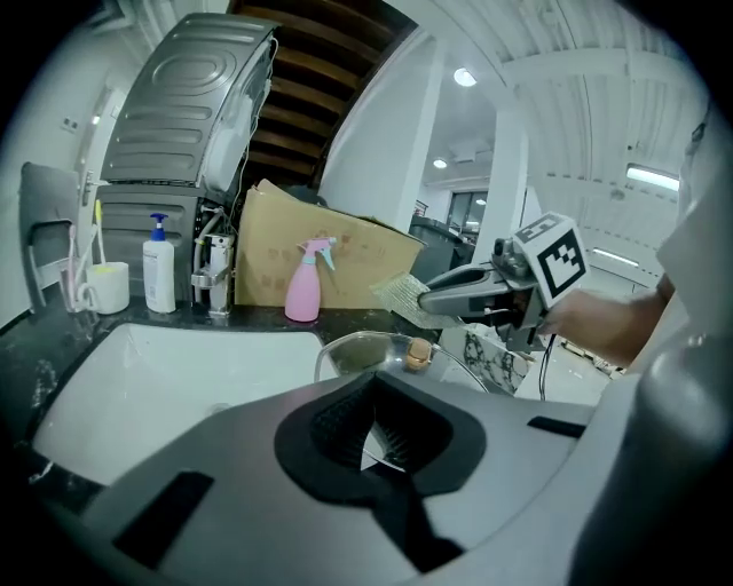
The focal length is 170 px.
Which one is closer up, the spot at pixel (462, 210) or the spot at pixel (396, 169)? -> The spot at pixel (396, 169)
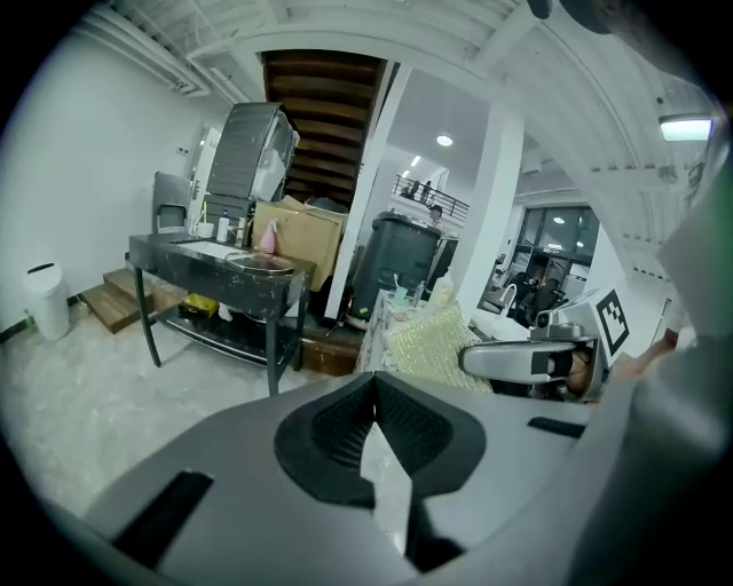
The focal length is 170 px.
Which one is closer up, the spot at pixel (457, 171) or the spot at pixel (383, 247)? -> The spot at pixel (383, 247)
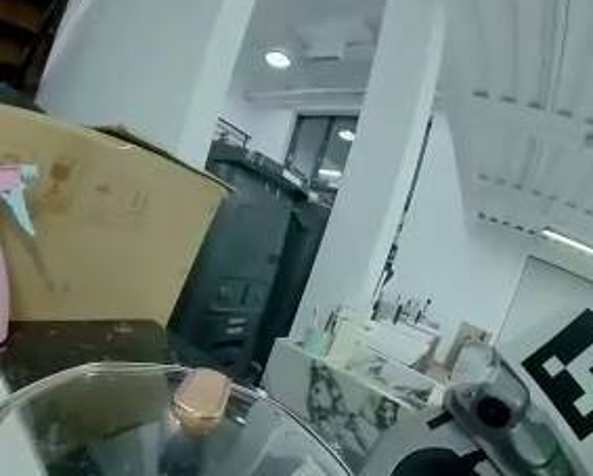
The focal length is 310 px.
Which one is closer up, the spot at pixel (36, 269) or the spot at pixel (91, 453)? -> The spot at pixel (91, 453)
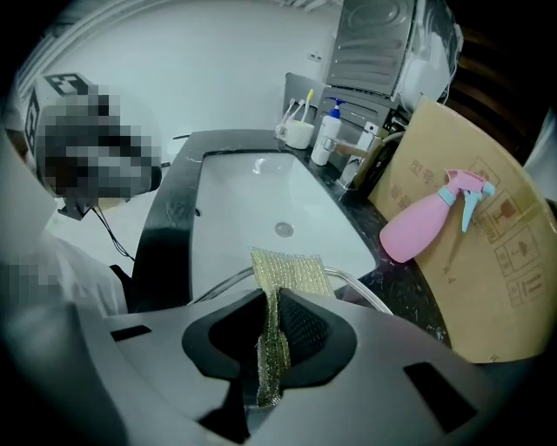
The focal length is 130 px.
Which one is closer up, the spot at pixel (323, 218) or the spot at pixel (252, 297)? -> The spot at pixel (252, 297)
